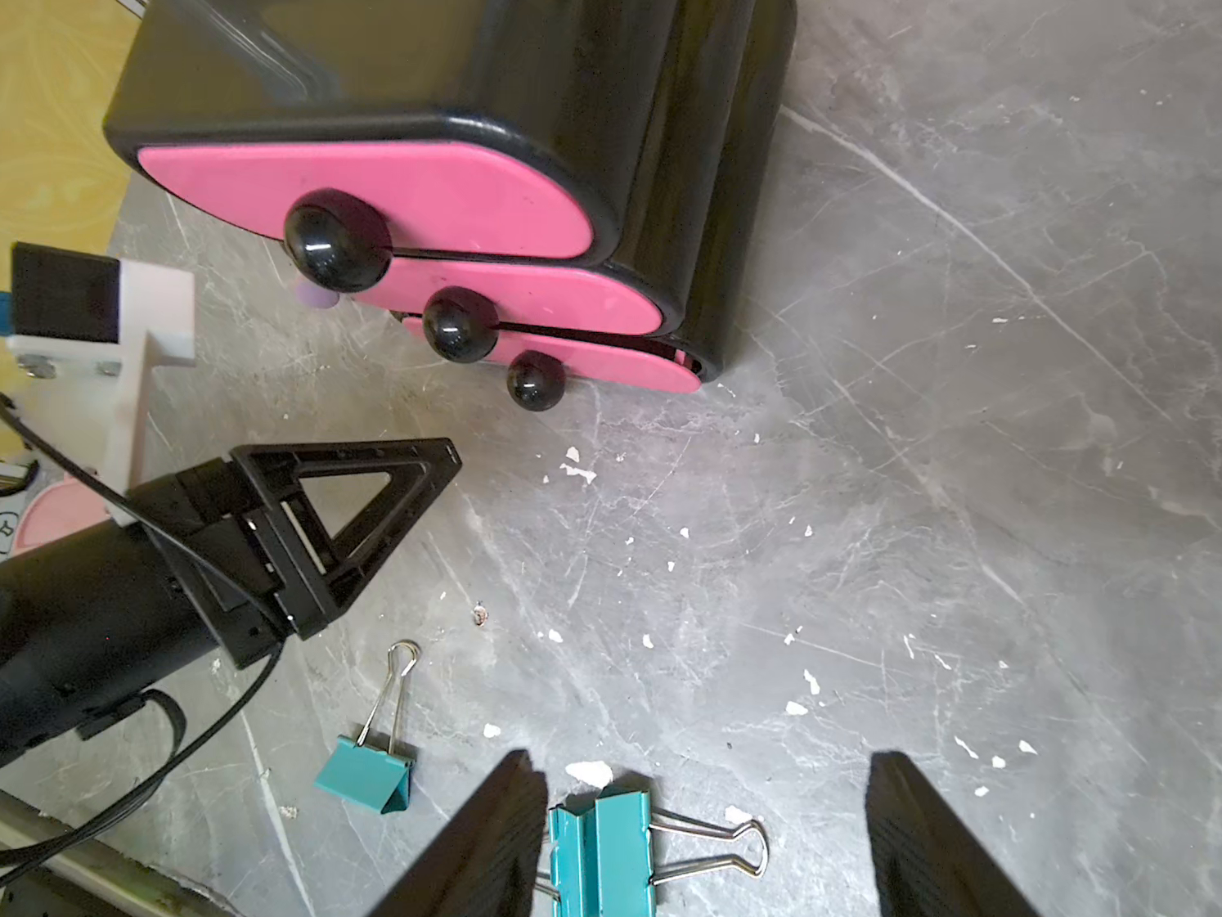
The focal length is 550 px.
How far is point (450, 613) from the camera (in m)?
0.328
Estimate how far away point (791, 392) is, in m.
0.292
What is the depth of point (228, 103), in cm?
16.6
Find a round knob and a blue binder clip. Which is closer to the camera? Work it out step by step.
Round knob: pixel (338, 232), depth ≈ 17.6 cm
Blue binder clip: pixel (365, 775), depth ≈ 30.8 cm
Depths: 17.6 < 30.8
Closer: round knob
